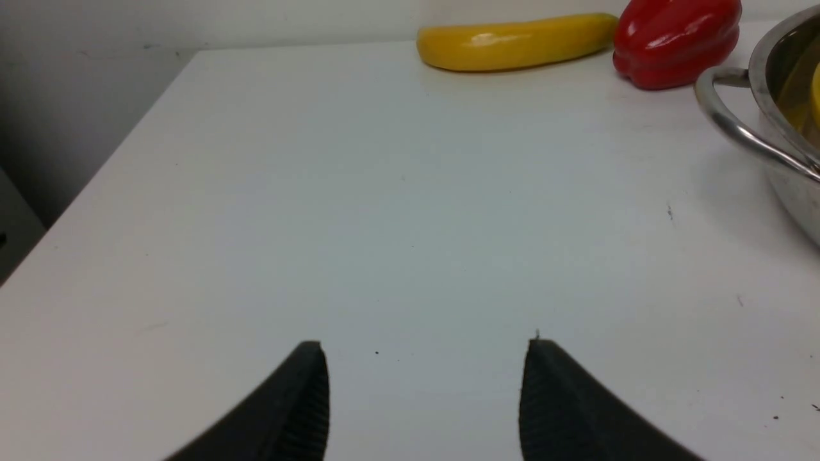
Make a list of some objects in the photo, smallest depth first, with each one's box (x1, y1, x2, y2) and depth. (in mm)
- metal pot: [694, 6, 820, 245], 339 mm
- red bell pepper: [613, 0, 742, 90], 413 mm
- yellow object: [416, 13, 618, 72], 468 mm

